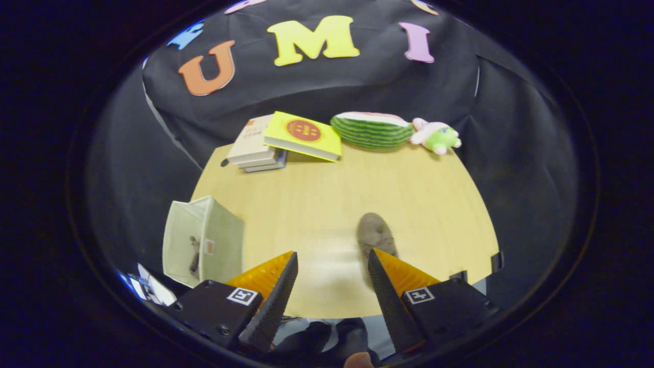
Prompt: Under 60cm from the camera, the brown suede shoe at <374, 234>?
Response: Yes.

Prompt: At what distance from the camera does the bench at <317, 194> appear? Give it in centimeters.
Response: Depth: 48.6cm.

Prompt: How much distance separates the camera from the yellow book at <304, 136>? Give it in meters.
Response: Maybe 0.502m.

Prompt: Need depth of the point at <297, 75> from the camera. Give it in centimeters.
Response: 49.7cm.

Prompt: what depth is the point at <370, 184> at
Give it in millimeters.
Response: 495mm from the camera.

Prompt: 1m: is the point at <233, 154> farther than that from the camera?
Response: No.

